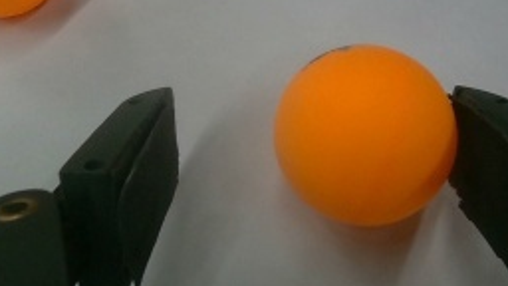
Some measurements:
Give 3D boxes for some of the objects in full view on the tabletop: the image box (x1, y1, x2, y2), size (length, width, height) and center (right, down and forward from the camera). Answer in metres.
orange ball: [274, 46, 456, 226]; [0.036, 0.031, 0.039]; [0.023, 0.002, 0.098] m

